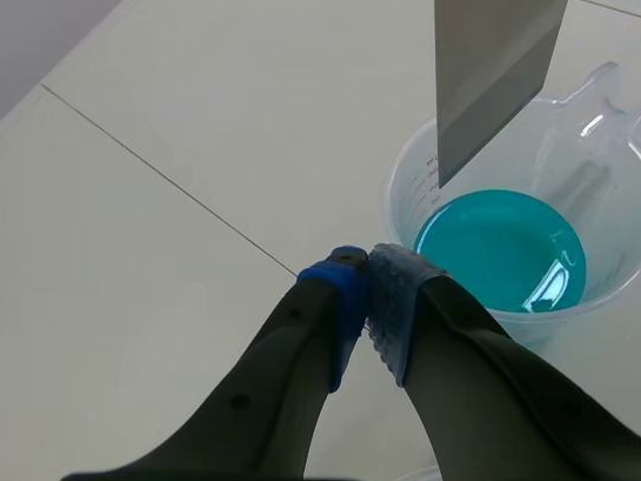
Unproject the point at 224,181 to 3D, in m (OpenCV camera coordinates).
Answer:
(-0.066, -0.040, 0.317)

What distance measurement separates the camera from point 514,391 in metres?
0.07

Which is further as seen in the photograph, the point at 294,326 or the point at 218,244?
the point at 218,244

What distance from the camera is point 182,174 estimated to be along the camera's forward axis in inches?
12.92

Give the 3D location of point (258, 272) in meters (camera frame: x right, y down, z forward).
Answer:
(-0.038, 0.019, 0.282)

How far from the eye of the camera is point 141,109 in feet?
1.20

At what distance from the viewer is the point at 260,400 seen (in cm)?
6.9

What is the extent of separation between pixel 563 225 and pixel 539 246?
0.049 feet

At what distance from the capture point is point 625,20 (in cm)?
29.4

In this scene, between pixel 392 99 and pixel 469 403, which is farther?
pixel 392 99

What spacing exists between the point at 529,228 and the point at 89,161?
31.3 centimetres

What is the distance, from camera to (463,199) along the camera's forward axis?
239mm

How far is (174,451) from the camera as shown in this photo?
0.196ft

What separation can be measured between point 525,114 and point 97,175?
11.65 inches

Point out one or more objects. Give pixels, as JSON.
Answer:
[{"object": "plate", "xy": [496, 60]}, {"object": "blue beaker", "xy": [522, 247]}]

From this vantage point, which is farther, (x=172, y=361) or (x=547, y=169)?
(x=172, y=361)

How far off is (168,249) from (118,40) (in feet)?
0.72

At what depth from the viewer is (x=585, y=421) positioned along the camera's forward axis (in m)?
0.06
